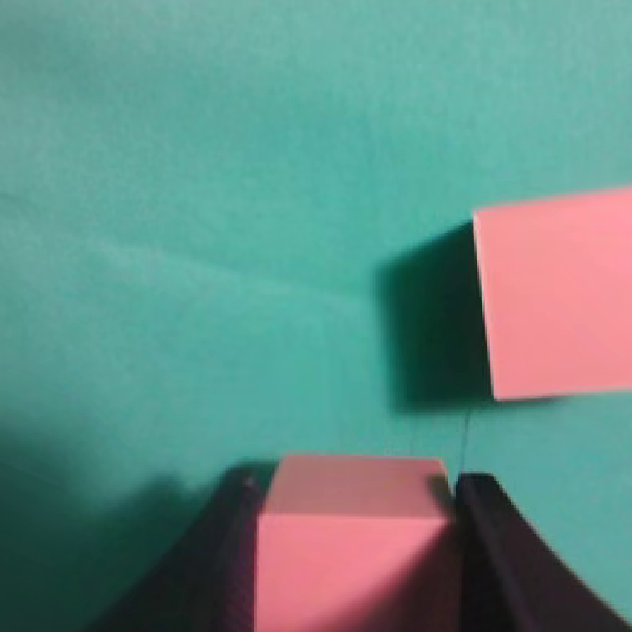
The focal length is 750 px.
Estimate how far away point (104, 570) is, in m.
0.175
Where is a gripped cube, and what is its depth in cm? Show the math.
Location: (355, 548)
Edges: (258, 576), (458, 582)
Apparent size = √((458 − 258)² + (582 − 576)²) = 200 px
True size ≈ 2.8 cm
Distance = focal length × true size ÷ apparent size = 750 × 2.8 ÷ 200 = 10.5 cm
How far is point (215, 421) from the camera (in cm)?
16.5
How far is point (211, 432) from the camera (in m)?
0.165
